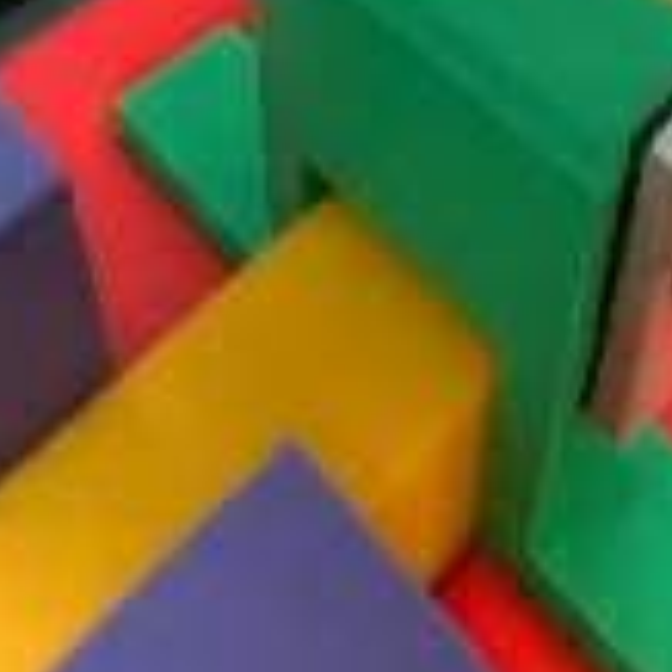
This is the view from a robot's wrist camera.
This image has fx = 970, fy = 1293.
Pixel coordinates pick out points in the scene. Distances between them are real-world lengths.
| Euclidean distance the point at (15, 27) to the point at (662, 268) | 259 mm. |
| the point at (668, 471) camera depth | 151 mm. |
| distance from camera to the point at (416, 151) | 127 mm. |
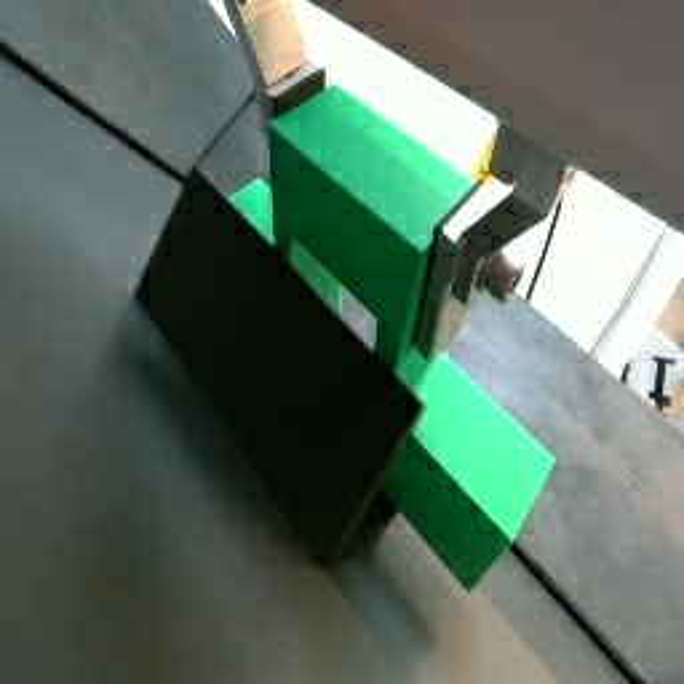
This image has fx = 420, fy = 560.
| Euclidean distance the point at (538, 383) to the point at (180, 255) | 344 mm. |
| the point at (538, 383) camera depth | 393 mm. |
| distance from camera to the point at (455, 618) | 166 mm. |
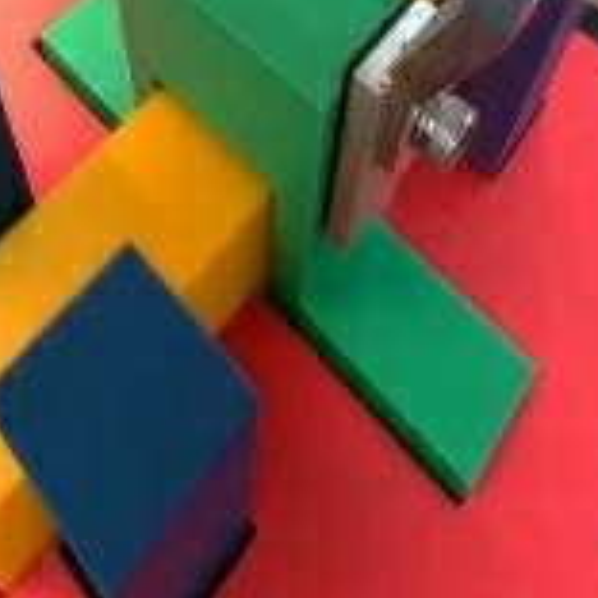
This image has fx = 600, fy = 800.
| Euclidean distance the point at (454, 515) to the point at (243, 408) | 74 mm. |
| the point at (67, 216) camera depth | 128 mm. |
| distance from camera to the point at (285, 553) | 136 mm. |
